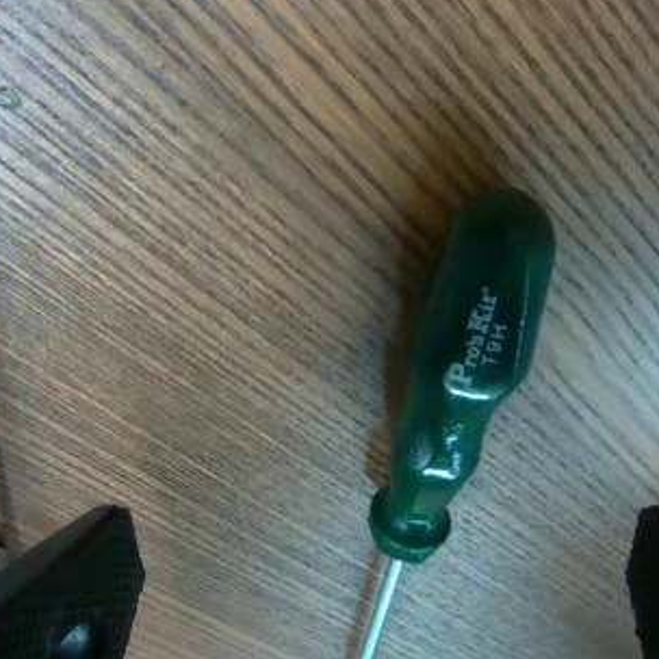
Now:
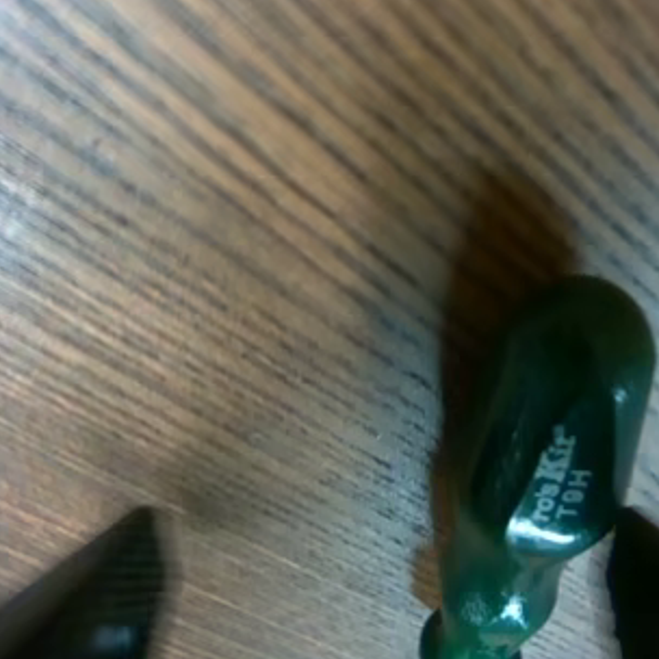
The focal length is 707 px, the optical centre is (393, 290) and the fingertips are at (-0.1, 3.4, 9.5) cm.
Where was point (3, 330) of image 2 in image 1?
[67, 213]
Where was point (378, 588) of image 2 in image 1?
[337, 466]
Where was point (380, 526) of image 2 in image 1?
[344, 407]
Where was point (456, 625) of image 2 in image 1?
[401, 477]
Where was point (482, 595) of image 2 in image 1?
[427, 436]
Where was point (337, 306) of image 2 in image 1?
[326, 209]
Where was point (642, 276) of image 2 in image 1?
[552, 202]
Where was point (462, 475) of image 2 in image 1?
[414, 348]
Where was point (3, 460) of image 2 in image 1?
[46, 328]
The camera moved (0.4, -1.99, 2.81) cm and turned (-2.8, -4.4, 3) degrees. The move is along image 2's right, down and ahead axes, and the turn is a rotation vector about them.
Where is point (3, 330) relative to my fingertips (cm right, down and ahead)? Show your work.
Match in image 1: (67, 213)
Lens distortion: small
Without the rotation = (67, 213) rotated by (2.8, 4.4, -3) degrees = (125, 196)
Parallax in y = 196 − 330 = -134 px
Pixels from centre = 196 − 290 = -94 px
Depth = (focal length × move down − pixels from centre × move ahead) ÷ parallax = (707 × (-1.99) − (-94) × 2.81) ÷ (-134) = (-1406.93 − (-264.14)) ÷ (-134) = -1142.79 ÷ (-134) = 8.5 cm
Right of the camera = (x − centre x) × depth ÷ focal length = (3 − 393) × 8.5 ÷ 707 = -4.7 cm
Down from the camera = (y − centre y) × depth ÷ focal length = (330 − 290) × 8.5 ÷ 707 = 0.5 cm
From the fingertips = (right, down, depth) − fingertips = (-4.7, 0.5, 8.5) − (-0.1, 3.4, 9.5) = (-4.6, -2.9, -1.0) cm
Would the fingertips close on that exact spot? no
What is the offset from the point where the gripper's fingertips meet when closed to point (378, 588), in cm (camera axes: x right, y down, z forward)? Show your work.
Match in image 1: (337, 466)
Lens distortion: small
Without the rotation = (337, 466) rotated by (2.8, 4.4, -3) degrees = (400, 431)
Parallax in y = 431 − 588 = -157 px
Pixels from centre = 431 − 290 = 141 px
Depth = (focal length × move down − pixels from centre × move ahead) ÷ parallax = (707 × (-1.99) − 141 × 2.81) ÷ (-157) = (-1406.93 − 396.21) ÷ (-157) = -1803.14 ÷ (-157) = 11.5 cm
Right of the camera = (x − centre x) × depth ÷ focal length = (378 − 393) × 11.5 ÷ 707 = -0.2 cm
Down from the camera = (y − centre y) × depth ÷ focal length = (588 − 290) × 11.5 ÷ 707 = 4.8 cm
From the fingertips = (right, down, depth) − fingertips = (-0.2, 4.8, 11.5) − (-0.1, 3.4, 9.5) = (-0.1, 1.4, 2.0) cm
Would the fingertips close on that exact spot? no
